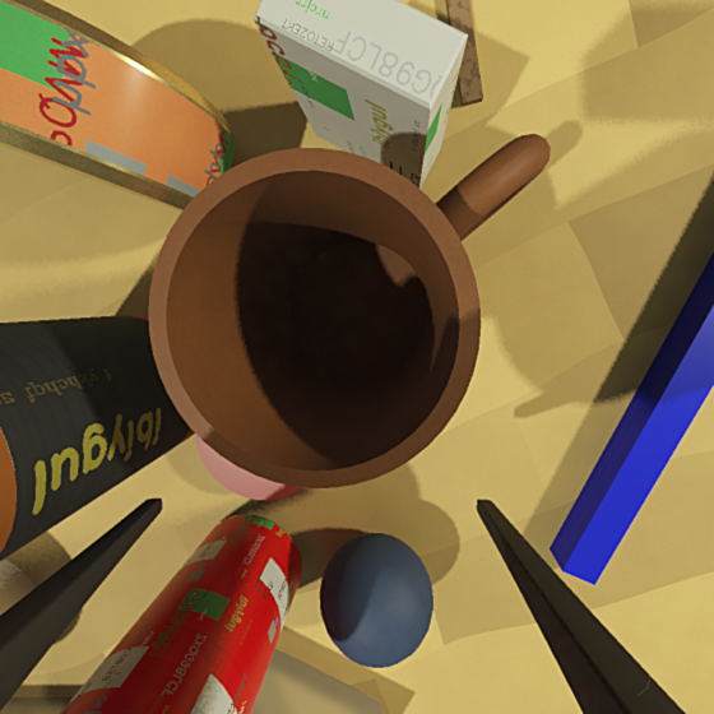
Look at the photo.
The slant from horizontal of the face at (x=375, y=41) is 0 degrees.
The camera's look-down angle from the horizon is 79 degrees.
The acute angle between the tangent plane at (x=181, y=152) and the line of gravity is 18 degrees.
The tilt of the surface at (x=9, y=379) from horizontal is 90 degrees.
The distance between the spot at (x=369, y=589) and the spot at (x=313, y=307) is 11.8 cm.
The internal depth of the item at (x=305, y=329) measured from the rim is 9.1 cm.
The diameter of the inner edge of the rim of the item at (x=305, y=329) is 6.4 cm.
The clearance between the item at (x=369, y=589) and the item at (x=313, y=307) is 6.3 cm.
